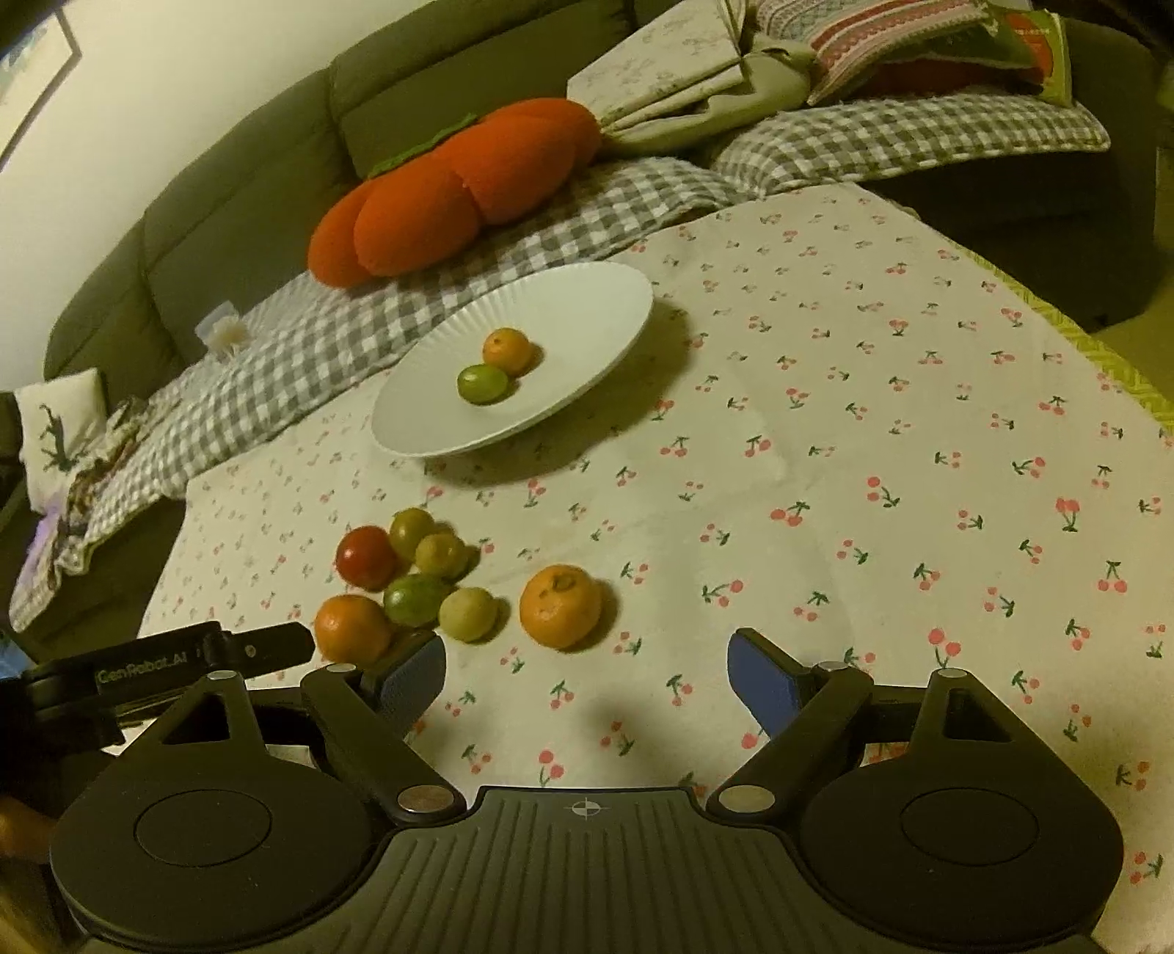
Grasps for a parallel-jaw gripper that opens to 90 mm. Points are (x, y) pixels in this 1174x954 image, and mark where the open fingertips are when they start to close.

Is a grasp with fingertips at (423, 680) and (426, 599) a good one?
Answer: No

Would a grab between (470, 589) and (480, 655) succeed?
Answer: Yes

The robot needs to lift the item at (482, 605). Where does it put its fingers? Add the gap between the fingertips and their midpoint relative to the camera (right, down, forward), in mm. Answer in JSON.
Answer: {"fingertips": [[421, 663], [526, 572]], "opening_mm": 68, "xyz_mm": [-55, 53, 253]}

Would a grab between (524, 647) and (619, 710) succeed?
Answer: No

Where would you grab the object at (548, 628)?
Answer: [[517, 658], [618, 574]]

